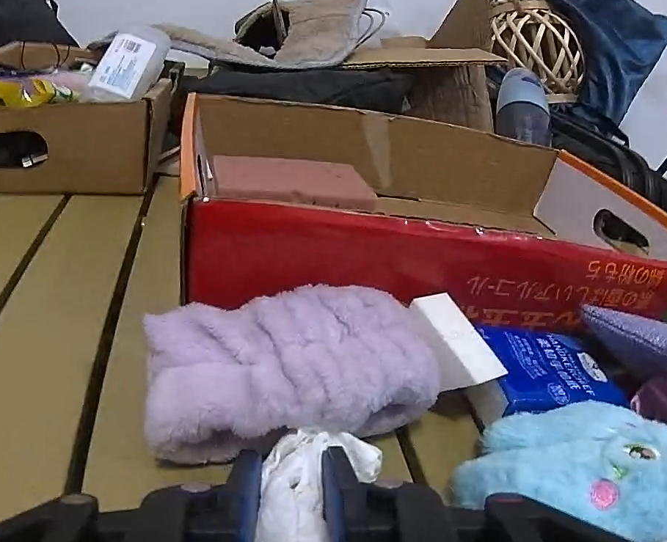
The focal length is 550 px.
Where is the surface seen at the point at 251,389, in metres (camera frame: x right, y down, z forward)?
(-0.025, 0.036, 0.163)

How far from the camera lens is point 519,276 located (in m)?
0.24

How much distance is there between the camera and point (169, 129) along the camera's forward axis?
18.62 inches

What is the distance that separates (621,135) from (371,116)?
2.084 ft

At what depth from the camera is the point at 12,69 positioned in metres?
0.40

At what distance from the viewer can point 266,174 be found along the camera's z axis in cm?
35.5

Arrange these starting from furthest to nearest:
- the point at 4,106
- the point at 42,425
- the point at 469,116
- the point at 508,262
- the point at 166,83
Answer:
the point at 469,116 > the point at 166,83 > the point at 4,106 > the point at 508,262 > the point at 42,425

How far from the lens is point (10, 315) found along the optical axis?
22.6 centimetres

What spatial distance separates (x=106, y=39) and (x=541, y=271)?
54.6 cm

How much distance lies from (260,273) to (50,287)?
0.12 m

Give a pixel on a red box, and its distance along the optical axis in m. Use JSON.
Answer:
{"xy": [369, 257], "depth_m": 0.221}

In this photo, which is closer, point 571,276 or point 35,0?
point 571,276

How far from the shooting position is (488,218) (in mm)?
462

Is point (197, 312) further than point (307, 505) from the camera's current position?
Yes

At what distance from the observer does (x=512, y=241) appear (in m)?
0.23

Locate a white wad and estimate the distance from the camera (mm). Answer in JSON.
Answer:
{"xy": [296, 520], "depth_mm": 124}

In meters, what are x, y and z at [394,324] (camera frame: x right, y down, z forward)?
(0.022, 0.019, 0.196)

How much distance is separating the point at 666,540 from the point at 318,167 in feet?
1.04

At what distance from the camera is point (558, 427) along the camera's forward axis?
0.17 metres
